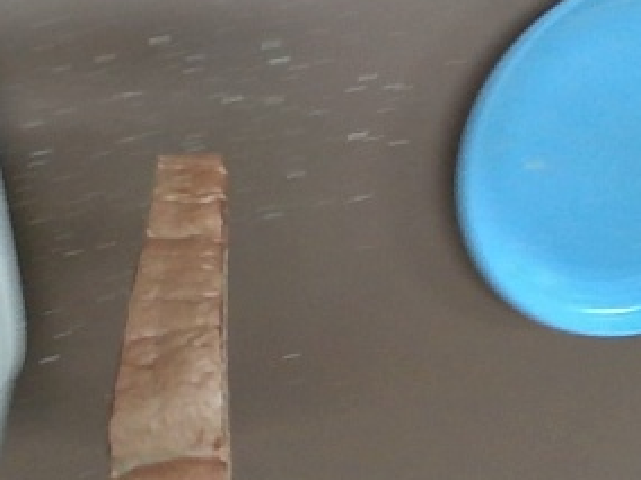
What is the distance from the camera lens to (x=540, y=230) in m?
0.483

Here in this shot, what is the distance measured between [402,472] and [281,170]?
20.7 centimetres

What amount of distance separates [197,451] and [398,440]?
0.402 metres

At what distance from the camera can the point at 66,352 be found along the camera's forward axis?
0.455m

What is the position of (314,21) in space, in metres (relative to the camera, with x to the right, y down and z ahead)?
(-0.003, -0.106, 0.421)

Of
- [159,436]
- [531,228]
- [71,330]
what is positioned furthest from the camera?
[531,228]

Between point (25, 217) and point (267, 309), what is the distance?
0.137 metres

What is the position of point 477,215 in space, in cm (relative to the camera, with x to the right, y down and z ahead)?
(7.9, -1.3, 45.9)

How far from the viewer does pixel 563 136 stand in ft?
1.529

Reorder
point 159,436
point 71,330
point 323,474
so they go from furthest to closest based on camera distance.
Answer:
point 323,474, point 71,330, point 159,436

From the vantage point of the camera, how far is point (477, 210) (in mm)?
459

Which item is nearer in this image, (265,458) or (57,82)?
(57,82)

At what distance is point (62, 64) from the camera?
0.399m

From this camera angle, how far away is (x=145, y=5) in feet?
1.308

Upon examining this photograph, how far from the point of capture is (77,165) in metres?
0.419

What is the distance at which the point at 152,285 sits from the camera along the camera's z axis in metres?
0.173

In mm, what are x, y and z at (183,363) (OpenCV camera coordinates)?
(-24, 22, 152)

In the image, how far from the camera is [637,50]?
0.456 m

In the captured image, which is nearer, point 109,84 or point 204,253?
point 204,253

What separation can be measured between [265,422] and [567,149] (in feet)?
0.726

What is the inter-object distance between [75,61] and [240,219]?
11.6cm

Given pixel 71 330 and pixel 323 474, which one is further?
pixel 323 474

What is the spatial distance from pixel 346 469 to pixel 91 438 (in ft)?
0.494
